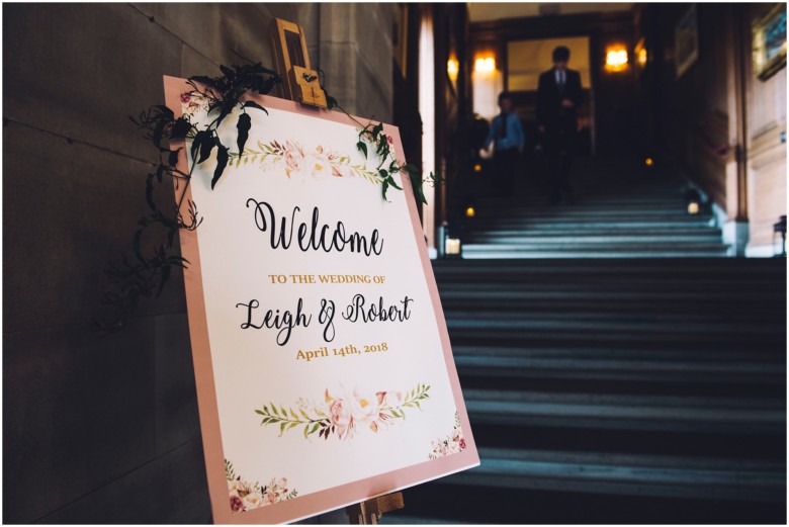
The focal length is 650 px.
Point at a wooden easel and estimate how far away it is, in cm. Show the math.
Pixel: (316, 95)
Endpoints: (287, 22), (376, 520)
Size in the image = sqrt((376 - 287)^2 + (520 - 22)^2) = 506 px
Actual size ≈ 109.6 cm
Depth = focal length * actual size / size in the image = 650 * 109.6 / 506 = 140.8 cm
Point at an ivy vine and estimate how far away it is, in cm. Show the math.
Pixel: (201, 148)
Endpoints: (92, 321), (329, 96)
Size in the image = sqrt((329 - 92)^2 + (321 - 96)^2) = 327 px
Actual size ≈ 63.4 cm
Depth = focal length * actual size / size in the image = 650 * 63.4 / 327 = 126.0 cm
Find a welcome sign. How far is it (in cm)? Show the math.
Pixel: (314, 321)
Endpoints: (271, 99), (347, 503)
Size in the image = sqrt((347 - 271)^2 + (503 - 99)^2) = 411 px
Actual size ≈ 80.1 cm
Depth = focal length * actual size / size in the image = 650 * 80.1 / 411 = 126.7 cm
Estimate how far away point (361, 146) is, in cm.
143.4
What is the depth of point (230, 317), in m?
1.184
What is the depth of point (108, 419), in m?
1.414
